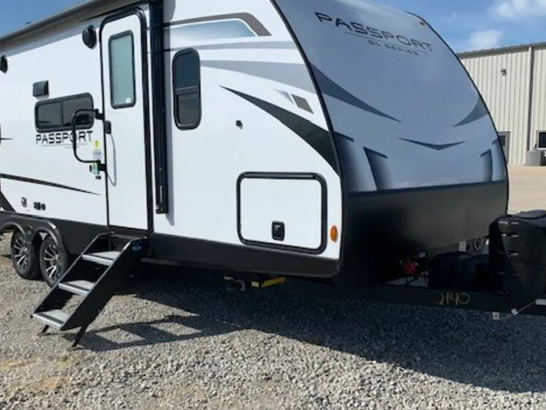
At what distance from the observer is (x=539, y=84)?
86.6 feet

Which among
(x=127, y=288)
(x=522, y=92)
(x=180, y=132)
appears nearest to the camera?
(x=180, y=132)

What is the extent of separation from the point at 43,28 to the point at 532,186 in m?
15.0

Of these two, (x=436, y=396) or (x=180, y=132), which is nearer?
(x=436, y=396)

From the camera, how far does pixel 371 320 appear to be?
5.18 meters

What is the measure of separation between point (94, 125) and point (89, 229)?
99 centimetres

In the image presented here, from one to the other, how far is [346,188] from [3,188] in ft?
16.0

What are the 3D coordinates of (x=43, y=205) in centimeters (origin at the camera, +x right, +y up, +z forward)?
(-243, -1, 634)

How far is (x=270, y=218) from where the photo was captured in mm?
4096

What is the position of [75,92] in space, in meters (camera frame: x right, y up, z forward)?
(-1.86, 1.06, 5.67)

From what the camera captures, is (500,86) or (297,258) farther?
(500,86)

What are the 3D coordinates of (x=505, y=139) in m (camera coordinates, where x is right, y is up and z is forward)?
(10.58, 2.97, 28.19)

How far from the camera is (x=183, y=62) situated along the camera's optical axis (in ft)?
15.1

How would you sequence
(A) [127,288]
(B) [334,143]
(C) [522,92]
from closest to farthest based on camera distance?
(B) [334,143] < (A) [127,288] < (C) [522,92]

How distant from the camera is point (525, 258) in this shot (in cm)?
389

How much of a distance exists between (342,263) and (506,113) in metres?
26.2

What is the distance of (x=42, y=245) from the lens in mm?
6468

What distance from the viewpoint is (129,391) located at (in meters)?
3.89

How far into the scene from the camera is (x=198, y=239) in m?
4.61

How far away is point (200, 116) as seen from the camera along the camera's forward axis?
450cm

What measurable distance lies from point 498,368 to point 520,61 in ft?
83.7

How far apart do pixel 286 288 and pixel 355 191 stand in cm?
107

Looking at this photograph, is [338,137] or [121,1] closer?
[338,137]
